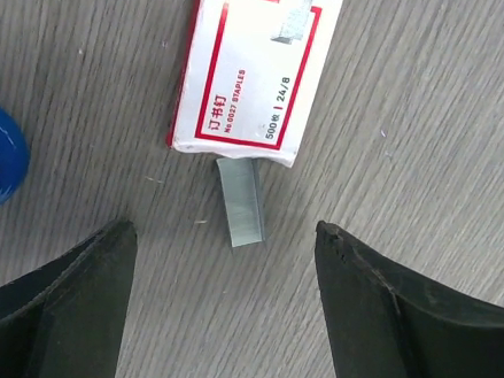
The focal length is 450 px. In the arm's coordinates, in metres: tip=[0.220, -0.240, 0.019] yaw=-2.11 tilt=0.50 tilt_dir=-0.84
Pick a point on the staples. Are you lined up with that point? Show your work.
Staples: at (242, 199)
Where the gripper would land: (219, 218)
Gap right in the picture ≈ 0.008 m
Gap up in the picture ≈ 0.007 m
Picture right, in the arm's axes = (cos(yaw), sin(yaw)) = (cos(-2.11), sin(-2.11)) = (-0.513, -0.858)
Picture up, in the arm's axes = (-sin(yaw), cos(yaw)) = (0.858, -0.513)
Move = gap right · picture right + gap up · picture up = 0.008 · (-0.513, -0.858) + 0.007 · (0.858, -0.513) = (0.002, -0.010) m
Goal = tip + move = (0.220, -0.240) + (0.002, -0.010) = (0.222, -0.250) m
Distance to move = √(0.002² + (-0.010)²) = 0.010 m
Lined up (within 0.02 m)? 0.010 < 0.02, so yes
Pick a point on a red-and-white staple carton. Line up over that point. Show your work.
Red-and-white staple carton: at (265, 36)
Where the gripper would land: (219, 218)
Gap right in the picture ≈ 0.011 m
Gap up in the picture ≈ 0.063 m
Picture right, in the arm's axes = (cos(yaw), sin(yaw)) = (cos(-2.11), sin(-2.11)) = (-0.513, -0.858)
Picture up, in the arm's axes = (-sin(yaw), cos(yaw)) = (0.858, -0.513)
Move = gap right · picture right + gap up · picture up = 0.011 · (-0.513, -0.858) + 0.063 · (0.858, -0.513) = (0.048, -0.042) m
Goal = tip + move = (0.220, -0.240) + (0.048, -0.042) = (0.268, -0.282) m
Distance to move = √(0.048² + (-0.042)²) = 0.064 m
Lined up before moving (within 0.02 m)? 0.064 ≥ 0.02, so no
